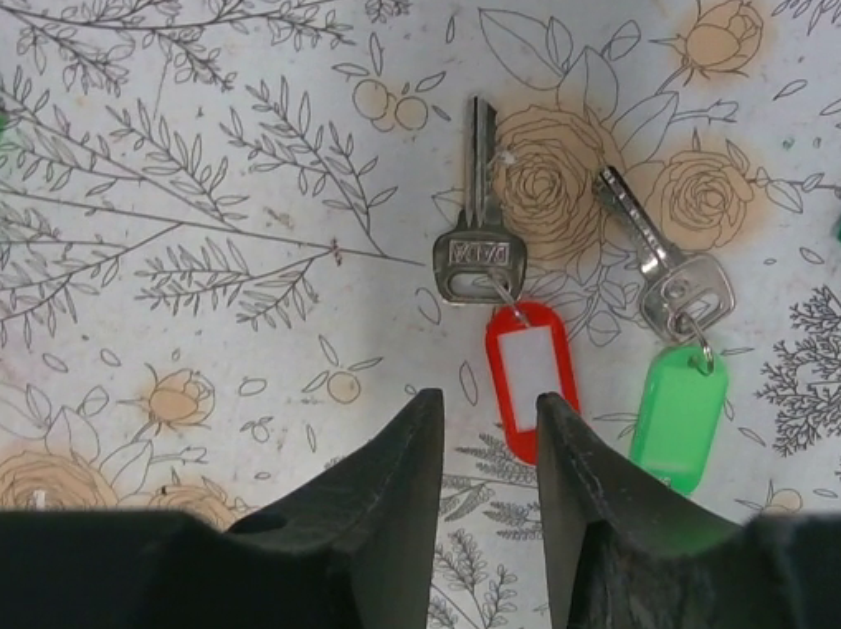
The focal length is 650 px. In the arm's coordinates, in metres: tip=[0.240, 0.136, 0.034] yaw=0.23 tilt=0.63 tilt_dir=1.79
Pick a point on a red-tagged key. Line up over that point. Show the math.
Red-tagged key: at (527, 349)
Spot straight below the gripper: (489, 369)
Gap right in the picture ≈ 0.011 m
Gap up in the picture ≈ 0.006 m
Picture right, in the arm's axes = (cos(yaw), sin(yaw)) = (cos(0.23), sin(0.23)) = (0.974, 0.228)
Picture up, in the arm's axes = (-sin(yaw), cos(yaw)) = (-0.228, 0.974)
Move = gap right × picture right + gap up × picture up = 0.011 × (0.974, 0.228) + 0.006 × (-0.228, 0.974) = (0.009, 0.008) m
Target = tip + move = (0.240, 0.136) + (0.009, 0.008) = (0.249, 0.144) m
Length of the move = √(0.009² + 0.008²) = 0.012 m
Lined up before the move (within 0.02 m)? 0.012 < 0.02, so yes
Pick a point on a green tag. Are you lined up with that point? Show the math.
Green tag: at (681, 403)
Spot straight below the gripper: (489, 369)
Gap right in the picture ≈ 0.052 m
Gap up in the picture ≈ -0.009 m
Picture right, in the arm's axes = (cos(yaw), sin(yaw)) = (cos(0.23), sin(0.23)) = (0.974, 0.228)
Picture up, in the arm's axes = (-sin(yaw), cos(yaw)) = (-0.228, 0.974)
Move = gap right × picture right + gap up × picture up = 0.052 × (0.974, 0.228) + (-0.009) × (-0.228, 0.974) = (0.053, 0.003) m
Target = tip + move = (0.240, 0.136) + (0.053, 0.003) = (0.293, 0.139) m
Length of the move = √(0.053² + 0.003²) = 0.053 m
Lined up (within 0.02 m)? 0.053 ≥ 0.02, so no
